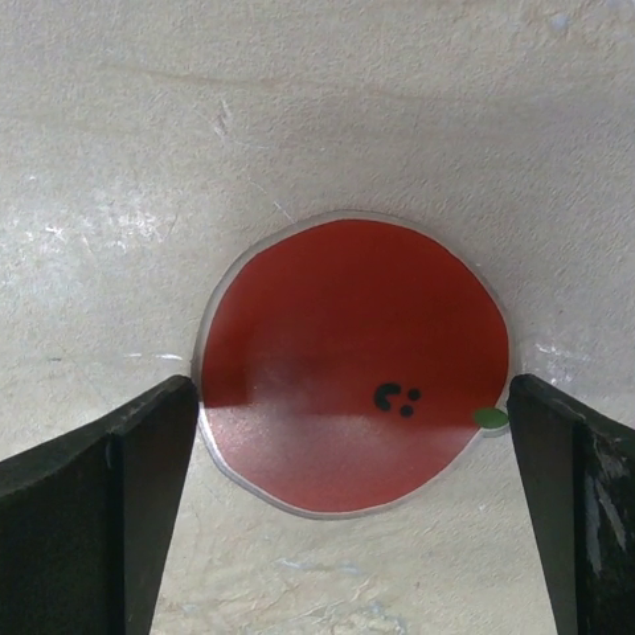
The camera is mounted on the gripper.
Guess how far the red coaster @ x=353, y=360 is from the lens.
14.7 centimetres

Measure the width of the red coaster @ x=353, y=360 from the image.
7.5 centimetres

